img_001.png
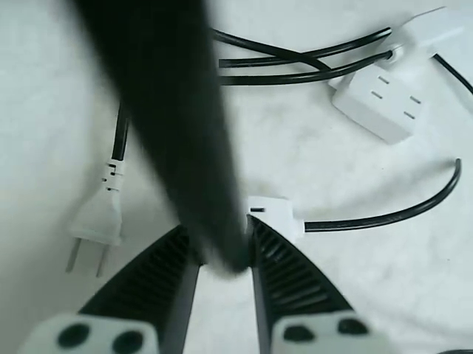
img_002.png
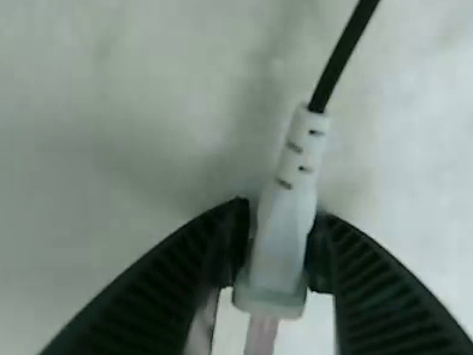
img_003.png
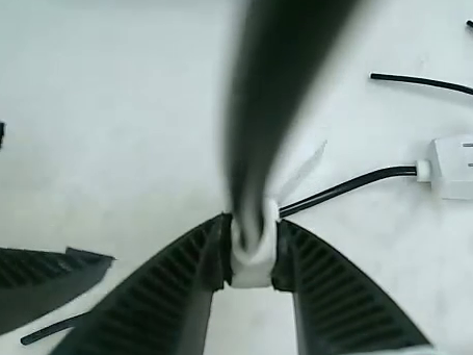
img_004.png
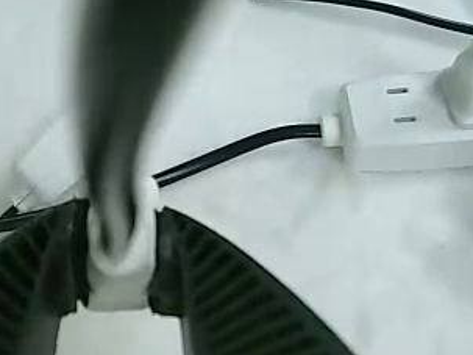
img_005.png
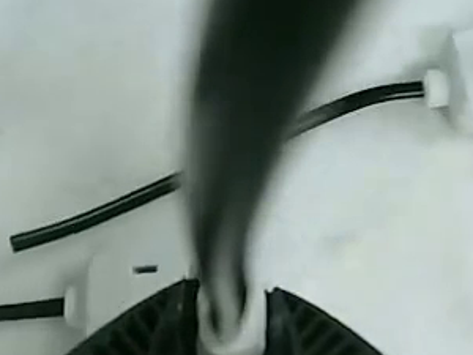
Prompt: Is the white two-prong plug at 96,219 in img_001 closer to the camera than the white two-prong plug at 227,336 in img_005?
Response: no

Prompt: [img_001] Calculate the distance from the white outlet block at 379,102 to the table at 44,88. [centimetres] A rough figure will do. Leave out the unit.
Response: 18

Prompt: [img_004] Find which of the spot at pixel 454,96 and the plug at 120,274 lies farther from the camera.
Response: spot at pixel 454,96

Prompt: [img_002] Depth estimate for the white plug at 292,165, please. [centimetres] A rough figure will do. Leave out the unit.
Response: 12

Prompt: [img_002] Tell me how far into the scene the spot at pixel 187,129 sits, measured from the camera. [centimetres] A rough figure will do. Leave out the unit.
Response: 13

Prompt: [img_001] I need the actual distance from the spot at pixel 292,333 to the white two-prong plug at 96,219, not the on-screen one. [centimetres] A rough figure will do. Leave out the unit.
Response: 11

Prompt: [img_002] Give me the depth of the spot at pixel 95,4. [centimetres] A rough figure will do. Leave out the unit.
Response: 12

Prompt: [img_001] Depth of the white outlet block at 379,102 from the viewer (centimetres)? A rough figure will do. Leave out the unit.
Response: 19

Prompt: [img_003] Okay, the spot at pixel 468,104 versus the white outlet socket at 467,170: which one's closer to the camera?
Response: white outlet socket at 467,170

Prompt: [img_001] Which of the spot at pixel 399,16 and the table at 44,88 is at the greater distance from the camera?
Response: spot at pixel 399,16

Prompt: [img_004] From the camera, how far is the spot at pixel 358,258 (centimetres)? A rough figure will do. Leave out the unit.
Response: 24

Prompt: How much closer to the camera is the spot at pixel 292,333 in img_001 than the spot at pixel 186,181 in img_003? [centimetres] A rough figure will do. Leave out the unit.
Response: 21

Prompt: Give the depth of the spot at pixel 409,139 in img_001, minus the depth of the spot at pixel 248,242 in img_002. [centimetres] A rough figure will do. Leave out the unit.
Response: 8

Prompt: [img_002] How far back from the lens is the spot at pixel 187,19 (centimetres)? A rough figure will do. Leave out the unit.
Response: 12

